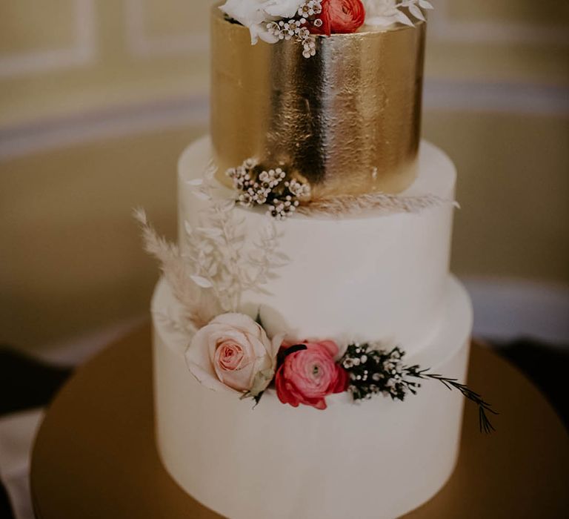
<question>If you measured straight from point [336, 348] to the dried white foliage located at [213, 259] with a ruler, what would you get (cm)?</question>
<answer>about 10.6 cm</answer>
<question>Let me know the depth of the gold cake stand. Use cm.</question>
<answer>about 83.7 cm</answer>
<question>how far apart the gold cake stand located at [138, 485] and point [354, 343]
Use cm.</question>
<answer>about 20.7 cm</answer>
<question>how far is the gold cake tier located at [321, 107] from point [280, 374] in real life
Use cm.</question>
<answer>about 17.3 cm</answer>
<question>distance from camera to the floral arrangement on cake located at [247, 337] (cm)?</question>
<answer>about 73.1 cm</answer>
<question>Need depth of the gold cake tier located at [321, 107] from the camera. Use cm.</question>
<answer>about 73.0 cm</answer>
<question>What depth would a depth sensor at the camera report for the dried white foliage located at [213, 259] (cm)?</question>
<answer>about 77.9 cm</answer>
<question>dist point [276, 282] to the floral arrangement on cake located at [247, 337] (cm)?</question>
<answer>about 4.6 cm</answer>
